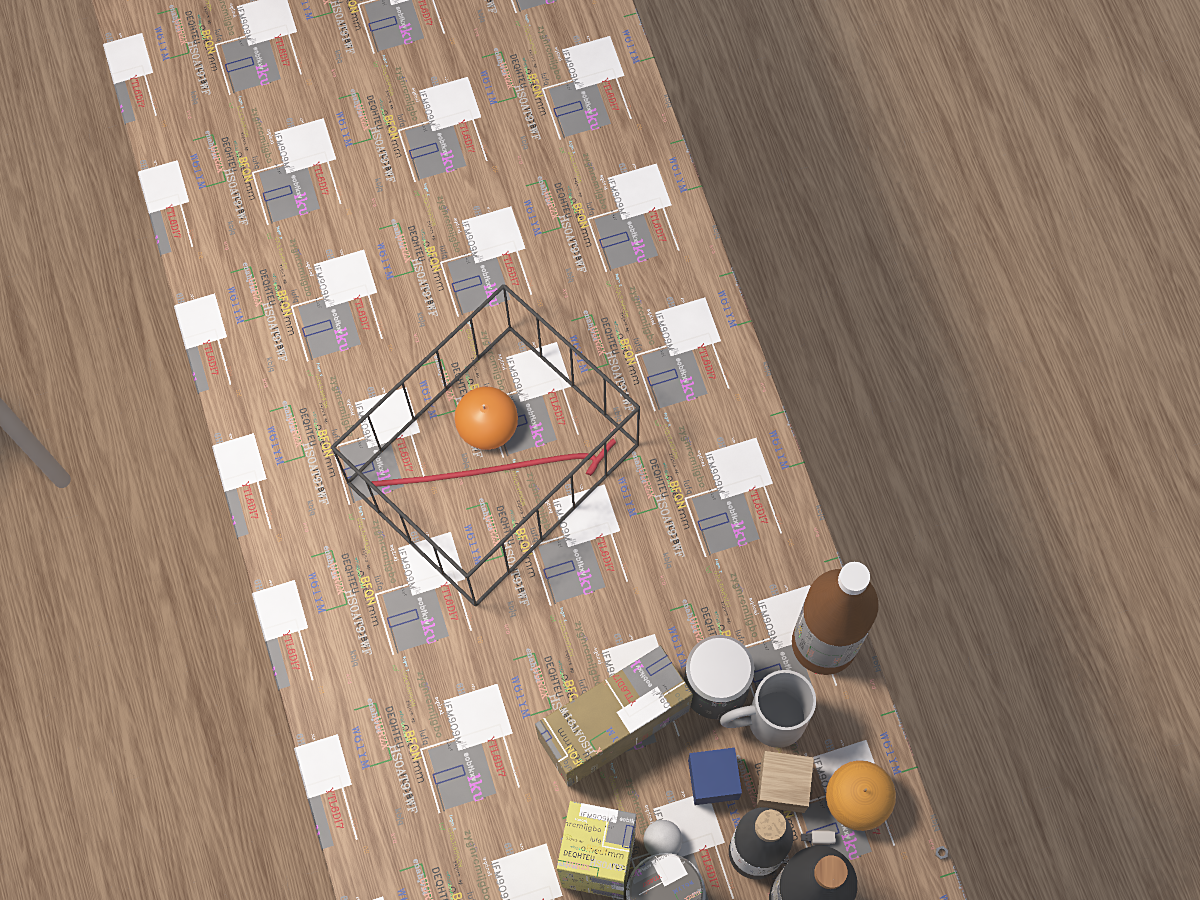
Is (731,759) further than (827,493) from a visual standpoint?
No

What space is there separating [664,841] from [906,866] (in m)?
0.272

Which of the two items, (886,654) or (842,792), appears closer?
(842,792)

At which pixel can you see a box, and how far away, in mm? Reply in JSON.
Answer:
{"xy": [614, 716], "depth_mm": 2114}

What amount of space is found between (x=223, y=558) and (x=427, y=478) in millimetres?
966

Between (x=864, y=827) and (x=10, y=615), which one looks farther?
(x=10, y=615)

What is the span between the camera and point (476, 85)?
2.465 m

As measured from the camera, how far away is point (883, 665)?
309.7cm

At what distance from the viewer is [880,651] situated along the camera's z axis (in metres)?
3.104

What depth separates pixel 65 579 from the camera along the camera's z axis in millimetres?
3154

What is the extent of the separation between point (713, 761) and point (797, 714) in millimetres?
124

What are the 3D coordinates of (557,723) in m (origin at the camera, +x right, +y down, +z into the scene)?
(-0.046, 0.295, 2.112)

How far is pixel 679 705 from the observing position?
7.010ft

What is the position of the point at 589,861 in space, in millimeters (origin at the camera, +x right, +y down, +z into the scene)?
(-11, 415, 1974)

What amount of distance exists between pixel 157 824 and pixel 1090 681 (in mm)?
1475

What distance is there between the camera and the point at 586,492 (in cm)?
229.2

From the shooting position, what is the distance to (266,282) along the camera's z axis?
2.384 metres

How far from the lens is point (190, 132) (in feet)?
8.031
